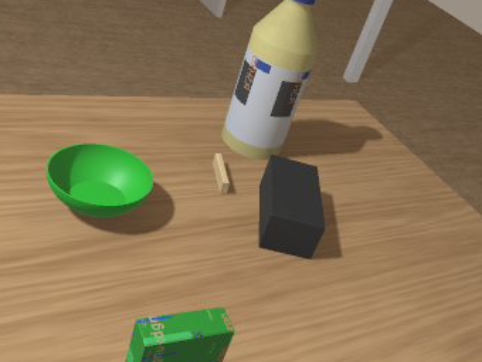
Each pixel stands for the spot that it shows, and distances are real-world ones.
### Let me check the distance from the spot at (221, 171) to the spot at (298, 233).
11.1 centimeters

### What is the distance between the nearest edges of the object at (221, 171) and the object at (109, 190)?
7.9 centimeters

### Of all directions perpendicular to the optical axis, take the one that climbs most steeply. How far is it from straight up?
33 degrees

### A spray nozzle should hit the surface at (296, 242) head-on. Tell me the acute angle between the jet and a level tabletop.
0 degrees

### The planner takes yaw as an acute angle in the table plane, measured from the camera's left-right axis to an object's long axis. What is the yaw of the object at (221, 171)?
79 degrees

